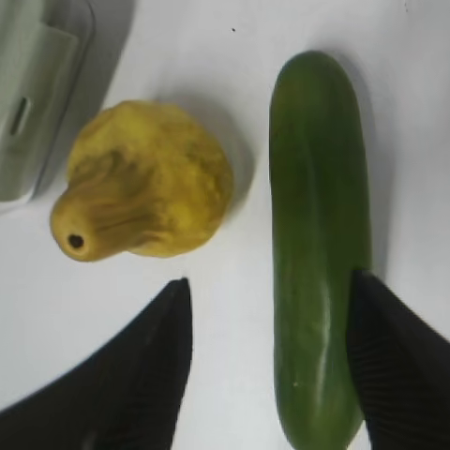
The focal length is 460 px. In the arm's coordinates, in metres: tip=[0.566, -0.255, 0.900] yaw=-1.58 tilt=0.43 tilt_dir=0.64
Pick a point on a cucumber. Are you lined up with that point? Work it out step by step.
Cucumber: at (318, 244)
Going straight down, the gripper lands at: (310, 258)
Error right in the image ≈ 0.003 m
Error up in the image ≈ 0.006 m
Image right, in the arm's axes = (cos(yaw), sin(yaw)) = (cos(-1.58), sin(-1.58)) = (-0.009, -1.000)
Image up, in the arm's axes = (-sin(yaw), cos(yaw)) = (1.000, -0.009)
Move = error right · image right + error up · image up = 0.003 · (-0.009, -1.000) + 0.006 · (1.000, -0.009) = (0.006, -0.003) m
New position = tip + move = (0.566, -0.255) + (0.006, -0.003) = (0.572, -0.258) m
Length of the move = √(0.006² + (-0.003)²) = 0.007 m
Lined up (within 0.02 m)? 0.007 < 0.02, so yes
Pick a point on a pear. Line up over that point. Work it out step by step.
Pear: at (145, 182)
Going straight down, the gripper lands at: (310, 258)
Error right in the image ≈ -0.061 m
Error up in the image ≈ 0.031 m
Image right, in the arm's axes = (cos(yaw), sin(yaw)) = (cos(-1.58), sin(-1.58)) = (-0.009, -1.000)
Image up, in the arm's axes = (-sin(yaw), cos(yaw)) = (1.000, -0.009)
Move = error right · image right + error up · image up = -0.061 · (-0.009, -1.000) + 0.031 · (1.000, -0.009) = (0.032, 0.061) m
New position = tip + move = (0.566, -0.255) + (0.032, 0.061) = (0.598, -0.194) m
Length of the move = √(0.032² + 0.061²) = 0.069 m
Lined up already (within 0.02 m)? 0.069 ≥ 0.02, so no
